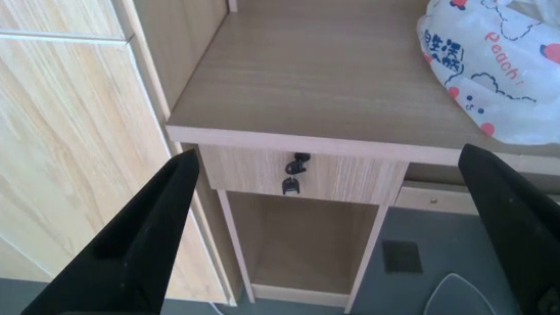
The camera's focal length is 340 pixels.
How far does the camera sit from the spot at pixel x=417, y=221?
approximately 113.8 centimetres
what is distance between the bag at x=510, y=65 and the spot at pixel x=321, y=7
approximately 36.9 centimetres
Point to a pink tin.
I can't answer that: there isn't a pink tin in the photo.
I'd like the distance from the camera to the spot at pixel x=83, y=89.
approximately 41.0 centimetres
